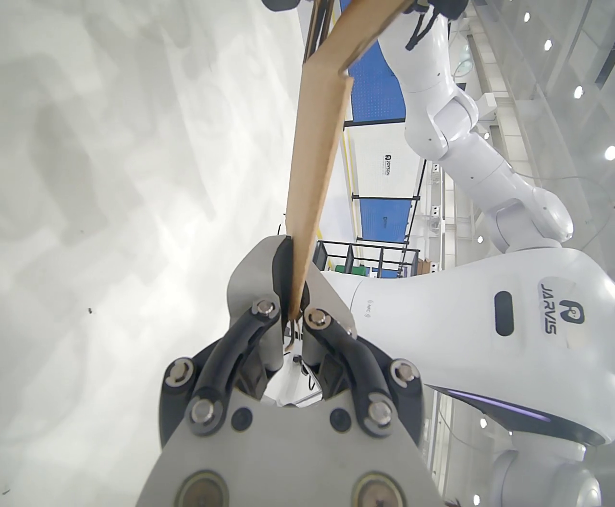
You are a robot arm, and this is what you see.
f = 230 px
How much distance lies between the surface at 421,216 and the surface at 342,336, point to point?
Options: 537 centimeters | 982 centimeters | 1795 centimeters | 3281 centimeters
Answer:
537 centimeters
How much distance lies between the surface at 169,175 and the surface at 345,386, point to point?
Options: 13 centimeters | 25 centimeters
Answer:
25 centimeters
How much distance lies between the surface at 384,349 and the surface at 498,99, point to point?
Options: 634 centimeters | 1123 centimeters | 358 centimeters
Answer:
634 centimeters
